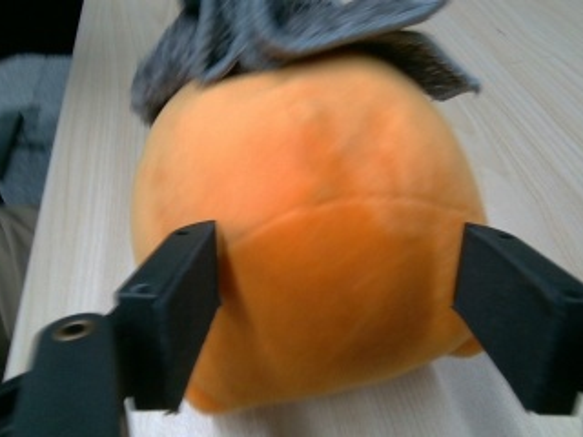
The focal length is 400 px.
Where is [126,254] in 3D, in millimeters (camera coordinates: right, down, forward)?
(-82, 18, 197)

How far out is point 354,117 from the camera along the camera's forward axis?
9.6 centimetres

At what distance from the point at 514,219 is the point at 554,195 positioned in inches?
1.28

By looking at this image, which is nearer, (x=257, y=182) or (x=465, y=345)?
(x=257, y=182)

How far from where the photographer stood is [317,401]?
0.506 feet

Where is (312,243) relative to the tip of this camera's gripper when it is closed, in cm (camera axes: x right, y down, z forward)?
(-0.6, -0.1, -2.1)

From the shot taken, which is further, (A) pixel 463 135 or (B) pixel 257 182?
(A) pixel 463 135

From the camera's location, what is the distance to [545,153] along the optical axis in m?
0.236

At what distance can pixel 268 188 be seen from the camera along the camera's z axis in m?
0.091

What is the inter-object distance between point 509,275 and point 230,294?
0.201ft

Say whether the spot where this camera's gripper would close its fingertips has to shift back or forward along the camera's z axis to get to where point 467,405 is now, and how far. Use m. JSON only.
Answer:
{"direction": "forward", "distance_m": 0.040}

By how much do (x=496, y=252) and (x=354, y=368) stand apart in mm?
46

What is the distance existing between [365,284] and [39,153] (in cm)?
138.1

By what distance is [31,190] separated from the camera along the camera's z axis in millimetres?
1123

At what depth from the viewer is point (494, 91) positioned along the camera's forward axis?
0.275 metres

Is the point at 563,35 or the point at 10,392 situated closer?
the point at 10,392

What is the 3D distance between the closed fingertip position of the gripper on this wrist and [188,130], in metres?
0.056

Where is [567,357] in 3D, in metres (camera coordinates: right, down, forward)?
(0.046, 0.023, 0.065)

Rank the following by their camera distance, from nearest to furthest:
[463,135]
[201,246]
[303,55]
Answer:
1. [201,246]
2. [303,55]
3. [463,135]

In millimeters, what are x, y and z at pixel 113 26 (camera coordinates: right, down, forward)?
(-151, -164, 338)

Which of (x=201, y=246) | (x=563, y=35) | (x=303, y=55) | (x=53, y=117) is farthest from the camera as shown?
(x=53, y=117)

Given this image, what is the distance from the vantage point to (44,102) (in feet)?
4.479

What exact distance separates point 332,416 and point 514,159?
0.597ft

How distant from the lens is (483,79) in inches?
11.22

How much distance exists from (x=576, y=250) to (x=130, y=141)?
257mm

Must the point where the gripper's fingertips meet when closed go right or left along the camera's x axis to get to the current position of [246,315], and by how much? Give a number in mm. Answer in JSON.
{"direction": "left", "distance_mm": 22}

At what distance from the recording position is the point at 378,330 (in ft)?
0.320
